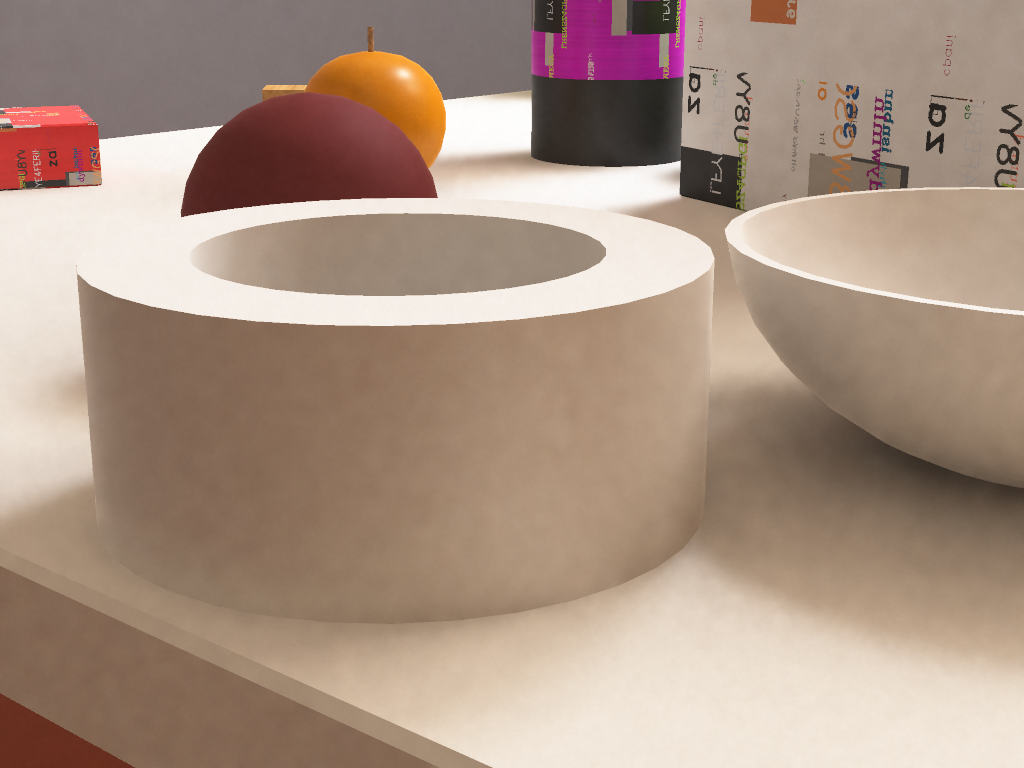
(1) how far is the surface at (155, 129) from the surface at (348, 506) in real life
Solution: 380.3 cm
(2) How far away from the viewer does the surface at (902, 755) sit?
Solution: 19.9 cm
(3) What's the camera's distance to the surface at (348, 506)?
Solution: 23.2 cm
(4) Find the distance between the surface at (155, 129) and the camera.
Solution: 386.9 cm
